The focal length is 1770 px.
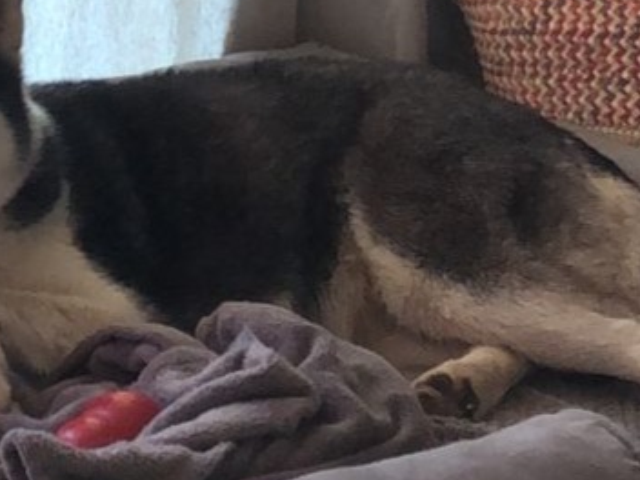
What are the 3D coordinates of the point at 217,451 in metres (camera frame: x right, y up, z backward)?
(-0.10, -0.21, -1.73)

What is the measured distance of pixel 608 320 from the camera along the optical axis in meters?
2.32

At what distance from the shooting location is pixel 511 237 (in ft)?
7.86

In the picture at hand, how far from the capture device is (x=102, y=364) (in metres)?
2.13

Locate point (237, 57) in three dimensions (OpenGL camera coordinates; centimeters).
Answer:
(-14, 30, -293)

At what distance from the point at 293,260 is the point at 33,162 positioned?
0.42m

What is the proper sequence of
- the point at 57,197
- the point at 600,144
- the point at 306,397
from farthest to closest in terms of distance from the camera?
the point at 600,144 > the point at 57,197 > the point at 306,397

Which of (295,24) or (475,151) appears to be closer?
(475,151)

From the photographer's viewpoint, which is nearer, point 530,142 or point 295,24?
point 530,142

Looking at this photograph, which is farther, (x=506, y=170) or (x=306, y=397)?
(x=506, y=170)

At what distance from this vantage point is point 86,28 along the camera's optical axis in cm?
290

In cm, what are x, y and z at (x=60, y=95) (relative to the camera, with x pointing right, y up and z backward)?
(-36, 20, -246)

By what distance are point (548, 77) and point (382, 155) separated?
565 mm

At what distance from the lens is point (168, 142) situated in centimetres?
245

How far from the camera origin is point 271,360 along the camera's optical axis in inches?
72.6

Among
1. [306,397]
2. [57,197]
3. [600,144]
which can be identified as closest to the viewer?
[306,397]

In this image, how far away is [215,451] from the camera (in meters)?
1.73

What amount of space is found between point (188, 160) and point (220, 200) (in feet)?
0.24

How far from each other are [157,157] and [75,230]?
207 millimetres

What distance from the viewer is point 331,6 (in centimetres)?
317

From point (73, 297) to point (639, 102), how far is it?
111 cm

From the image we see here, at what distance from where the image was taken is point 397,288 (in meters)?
2.44

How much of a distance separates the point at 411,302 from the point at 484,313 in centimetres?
11
